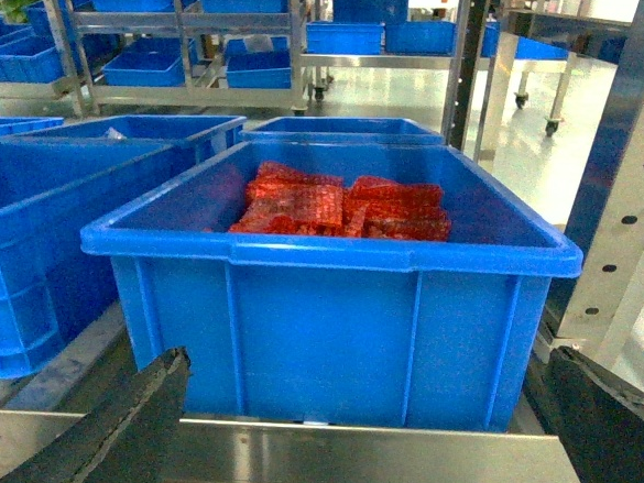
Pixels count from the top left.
nearer the camera? the point at column 271, row 146 or the point at column 303, row 210

point at column 303, row 210

Going by depth from the camera, is the point at column 327, row 427 the nearer one relative to the point at column 50, row 342?

yes

From the camera's viewpoint, is the point at column 109, row 439 closer in than the point at column 494, row 353?

yes

Find the distance between the point at column 196, row 150 and the camera. Answer in cm. Round it. Digits only.

82

Report the point-to-point distance between the point at column 109, row 439 and the point at column 196, row 150. Answer in cm. Round it. Digits only.

80

